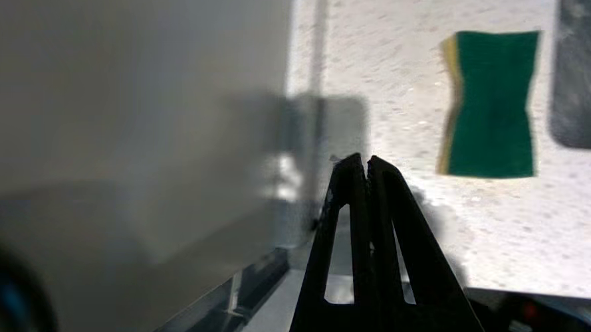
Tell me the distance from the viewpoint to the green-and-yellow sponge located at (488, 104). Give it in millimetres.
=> about 274 millimetres
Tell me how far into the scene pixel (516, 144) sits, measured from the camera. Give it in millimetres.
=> about 271 millimetres
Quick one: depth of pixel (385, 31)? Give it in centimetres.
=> about 29.4 centimetres
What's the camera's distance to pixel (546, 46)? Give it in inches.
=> about 10.9 inches
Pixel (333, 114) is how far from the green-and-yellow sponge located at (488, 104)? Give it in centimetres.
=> about 10.2 centimetres
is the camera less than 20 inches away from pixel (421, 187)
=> yes
